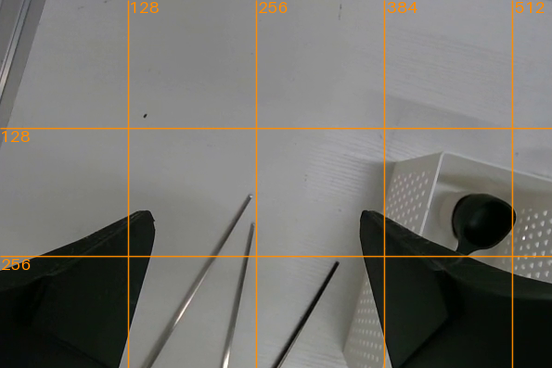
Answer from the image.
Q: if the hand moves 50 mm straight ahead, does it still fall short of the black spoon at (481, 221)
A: Yes
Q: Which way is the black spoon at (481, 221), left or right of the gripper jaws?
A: right
